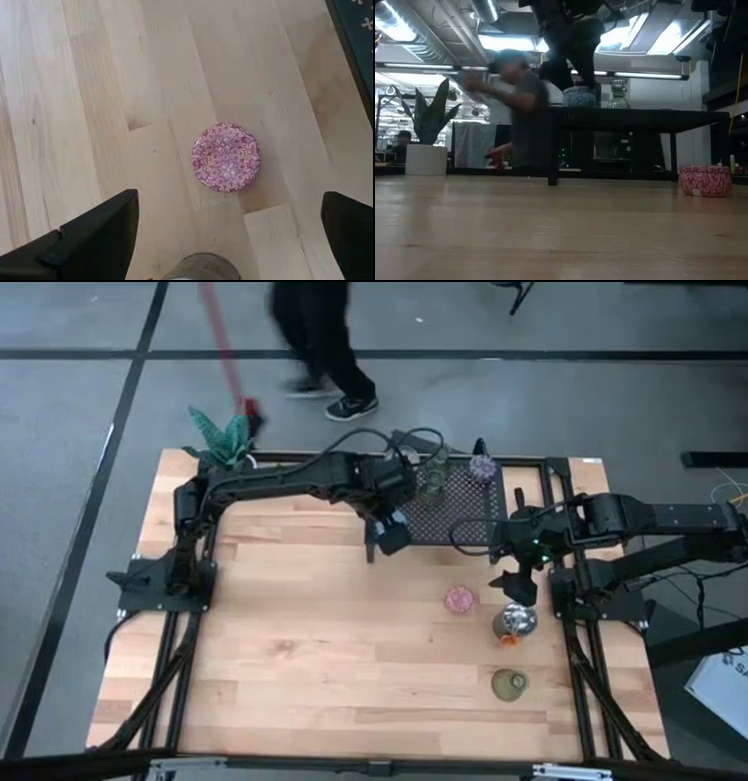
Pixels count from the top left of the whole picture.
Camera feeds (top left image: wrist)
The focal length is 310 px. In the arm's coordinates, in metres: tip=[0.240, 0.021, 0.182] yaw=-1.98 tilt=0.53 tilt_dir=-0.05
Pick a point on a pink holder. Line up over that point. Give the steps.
Pink holder: at (225, 158)
Spot straight below the gripper: (255, 197)
Error right in the picture ~ -0.025 m
Error up in the picture ~ 0.034 m
Picture right, in the arm's axes = (cos(yaw), sin(yaw)) = (cos(-1.98), sin(-1.98)) = (-0.398, -0.917)
Picture up, in the arm's axes = (-sin(yaw), cos(yaw)) = (0.917, -0.398)
Move = error right * picture right + error up * picture up = -0.025 * (-0.398, -0.917) + 0.034 * (0.917, -0.398) = (0.041, 0.009) m
Target = tip + move = (0.240, 0.021) + (0.041, 0.009) = (0.281, 0.030) m
Distance to move = sqrt(0.041**2 + 0.009**2) = 0.042 m
Lined up to begin with (within 0.02 m)? 0.042 >= 0.02, so no
